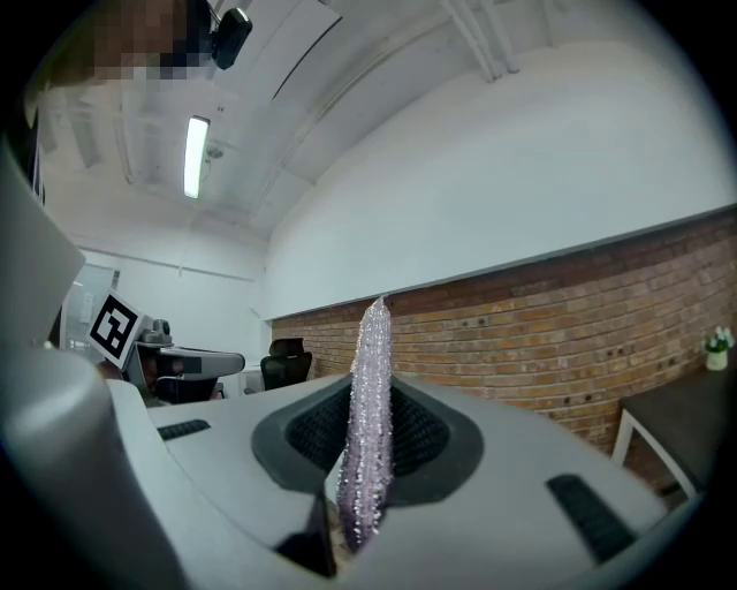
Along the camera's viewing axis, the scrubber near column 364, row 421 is 65 millimeters out.
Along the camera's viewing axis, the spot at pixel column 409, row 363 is 986 millimeters out.
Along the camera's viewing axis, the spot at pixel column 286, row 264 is 2229 millimeters out.
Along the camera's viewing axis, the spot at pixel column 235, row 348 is 2301 millimeters out.
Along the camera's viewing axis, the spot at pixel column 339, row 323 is 1490 millimeters out.
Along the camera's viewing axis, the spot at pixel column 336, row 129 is 1370 millimeters out.
